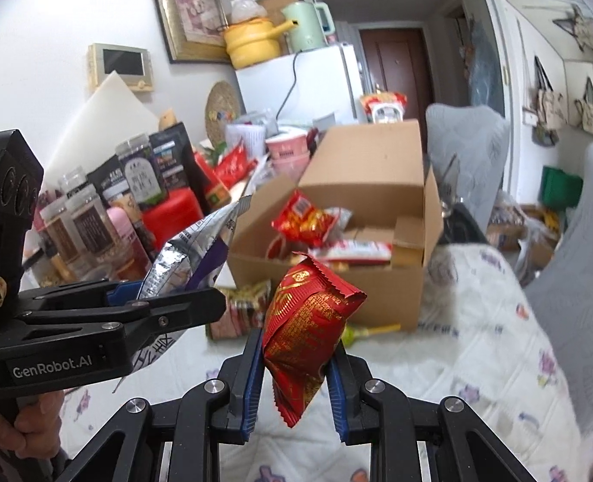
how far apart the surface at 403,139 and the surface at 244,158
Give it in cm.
36.3 centimetres
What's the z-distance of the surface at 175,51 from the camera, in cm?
65.1 centimetres
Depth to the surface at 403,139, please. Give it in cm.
49.2 centimetres
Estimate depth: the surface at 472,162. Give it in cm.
54.4 centimetres
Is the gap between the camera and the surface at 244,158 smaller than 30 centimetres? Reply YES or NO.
NO
